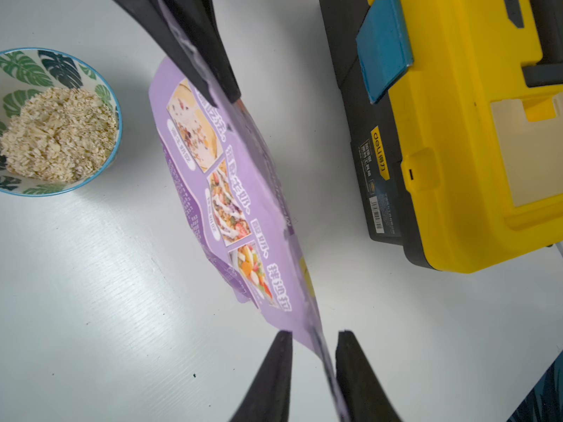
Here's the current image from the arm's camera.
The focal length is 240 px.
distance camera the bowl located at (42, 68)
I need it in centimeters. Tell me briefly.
Roughly 21.7 cm.
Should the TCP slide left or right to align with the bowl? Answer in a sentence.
Pretty sure it's left.
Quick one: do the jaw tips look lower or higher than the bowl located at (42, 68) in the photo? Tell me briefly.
In the photo, the jaw tips appear lower than the bowl located at (42, 68).
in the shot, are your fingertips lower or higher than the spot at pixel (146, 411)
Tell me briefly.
In the shot, the fingertips appear higher than the spot at pixel (146, 411).
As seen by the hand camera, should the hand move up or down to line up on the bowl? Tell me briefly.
Up from the camera's view.
